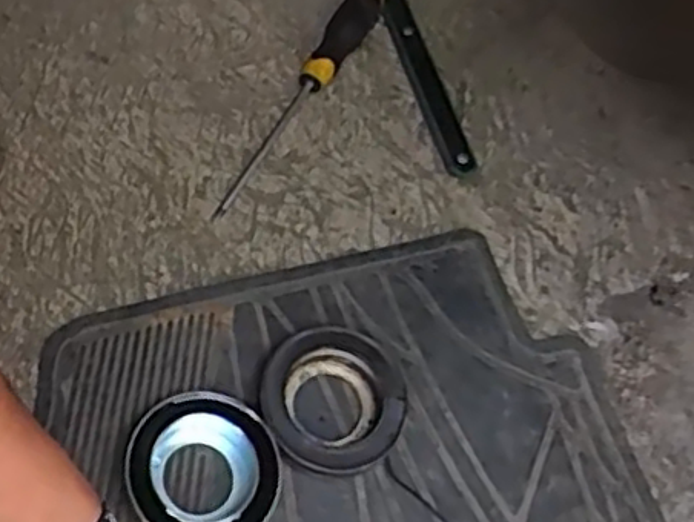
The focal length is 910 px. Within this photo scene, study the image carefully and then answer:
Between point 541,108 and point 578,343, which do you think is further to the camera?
point 541,108

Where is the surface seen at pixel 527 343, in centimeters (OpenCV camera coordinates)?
(12.7, 5.8, 68.4)

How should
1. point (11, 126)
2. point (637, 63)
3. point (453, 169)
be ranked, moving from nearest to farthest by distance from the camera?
point (11, 126)
point (453, 169)
point (637, 63)

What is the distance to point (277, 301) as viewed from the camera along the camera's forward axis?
64.7 centimetres

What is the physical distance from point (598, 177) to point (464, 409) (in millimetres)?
235

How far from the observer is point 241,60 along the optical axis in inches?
29.27

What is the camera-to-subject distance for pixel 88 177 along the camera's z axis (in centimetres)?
66.3

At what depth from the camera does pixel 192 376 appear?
613 millimetres

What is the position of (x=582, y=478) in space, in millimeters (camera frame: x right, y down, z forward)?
(154, 143, 645)

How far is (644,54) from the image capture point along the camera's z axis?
0.803 meters

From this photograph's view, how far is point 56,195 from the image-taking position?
648 mm

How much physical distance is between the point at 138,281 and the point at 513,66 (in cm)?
38.0

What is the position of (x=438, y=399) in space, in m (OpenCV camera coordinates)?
(0.061, 0.094, 0.646)

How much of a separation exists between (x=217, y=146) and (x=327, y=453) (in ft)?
0.837

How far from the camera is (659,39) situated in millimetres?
788

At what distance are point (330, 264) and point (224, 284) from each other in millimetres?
81

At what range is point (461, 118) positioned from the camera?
0.760 meters

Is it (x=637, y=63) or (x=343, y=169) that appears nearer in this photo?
(x=343, y=169)

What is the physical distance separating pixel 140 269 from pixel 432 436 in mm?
231

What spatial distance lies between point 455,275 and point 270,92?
20.9 centimetres

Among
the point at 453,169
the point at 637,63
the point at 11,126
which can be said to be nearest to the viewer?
the point at 11,126

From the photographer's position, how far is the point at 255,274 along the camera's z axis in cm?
65.8

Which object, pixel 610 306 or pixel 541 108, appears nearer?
pixel 610 306
